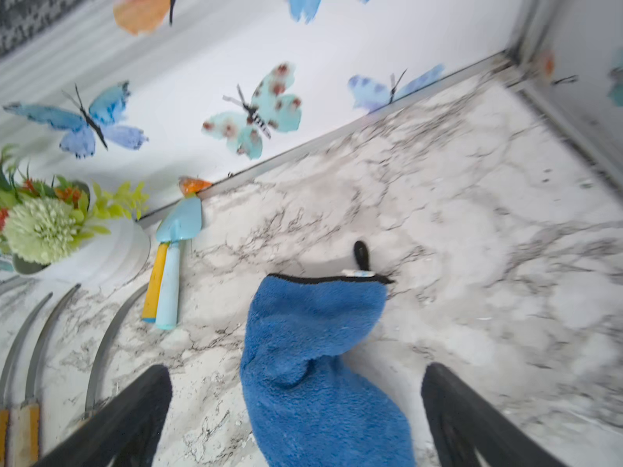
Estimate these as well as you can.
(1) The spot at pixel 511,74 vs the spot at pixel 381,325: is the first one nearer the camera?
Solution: no
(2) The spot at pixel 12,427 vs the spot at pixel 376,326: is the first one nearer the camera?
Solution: no
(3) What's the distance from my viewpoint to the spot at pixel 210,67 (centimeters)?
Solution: roughly 29.8cm
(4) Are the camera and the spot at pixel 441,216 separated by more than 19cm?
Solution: yes
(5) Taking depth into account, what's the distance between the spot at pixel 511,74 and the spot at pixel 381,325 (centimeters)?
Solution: roughly 34.7cm
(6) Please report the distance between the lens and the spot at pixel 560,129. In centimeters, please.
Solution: roughly 31.2cm
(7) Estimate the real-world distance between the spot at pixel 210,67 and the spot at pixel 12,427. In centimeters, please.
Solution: roughly 53.4cm
